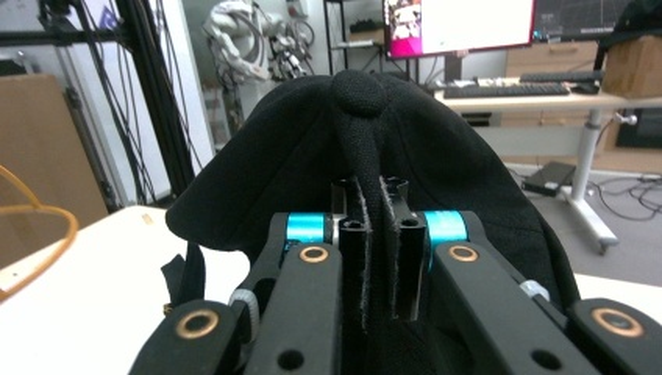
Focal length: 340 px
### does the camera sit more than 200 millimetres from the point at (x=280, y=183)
No

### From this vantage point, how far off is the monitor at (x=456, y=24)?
1486 millimetres.

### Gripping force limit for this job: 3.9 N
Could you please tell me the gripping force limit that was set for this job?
3.9 N

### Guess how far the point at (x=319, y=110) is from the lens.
About 96 millimetres.

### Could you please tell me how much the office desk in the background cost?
Can't tell from the photo

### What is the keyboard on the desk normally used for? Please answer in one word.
Typing

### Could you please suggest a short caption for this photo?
Robot gripper holding black fabric

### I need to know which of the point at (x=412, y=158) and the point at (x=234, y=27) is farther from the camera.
The point at (x=234, y=27) lies farther out.

